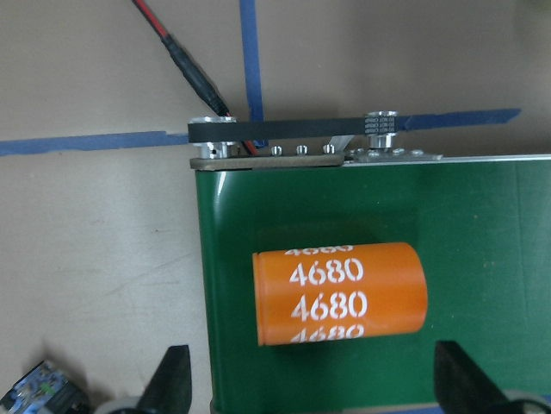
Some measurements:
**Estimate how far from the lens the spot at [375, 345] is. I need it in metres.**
0.236 metres

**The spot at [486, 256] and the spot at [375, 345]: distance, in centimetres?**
8.2 centimetres

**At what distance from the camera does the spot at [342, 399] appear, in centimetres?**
24.2 centimetres

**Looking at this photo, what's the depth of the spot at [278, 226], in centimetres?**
21.7 centimetres

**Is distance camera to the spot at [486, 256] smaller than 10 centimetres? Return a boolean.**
false

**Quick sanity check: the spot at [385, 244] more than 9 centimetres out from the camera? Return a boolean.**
true

